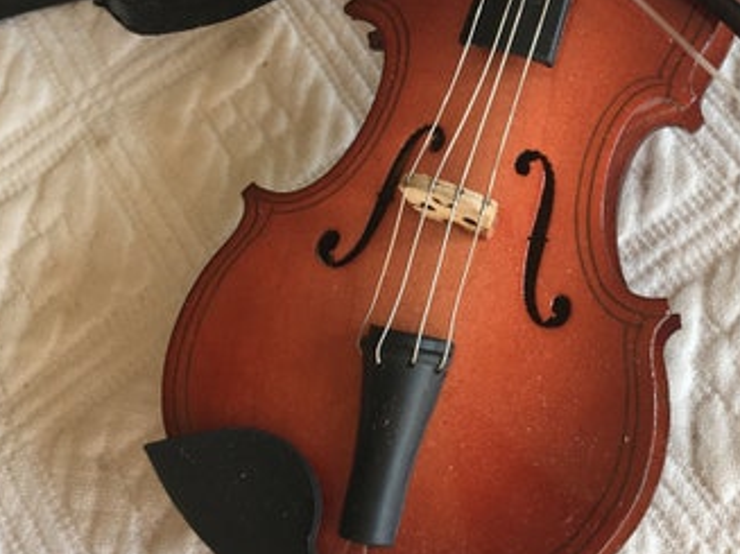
In this image, the depth of the violin bridge at (451,204) is roughly 28.7 cm.
In this image, the depth of the miniature violin at (503,175) is roughly 29.4 cm.
In this image, the depth of the spot at (243,279) is roughly 29.2 cm.
In this image, the depth of the spot at (107,315) is roughly 32.6 cm.
In this image, the depth of the spot at (109,136) is roughly 34.0 cm.
In this image, the depth of the spot at (541,317) is roughly 28.6 cm.
Measured in 3D, the distance from the spot at (109,136) to the violin bridge at (451,204) is 8.0 cm.
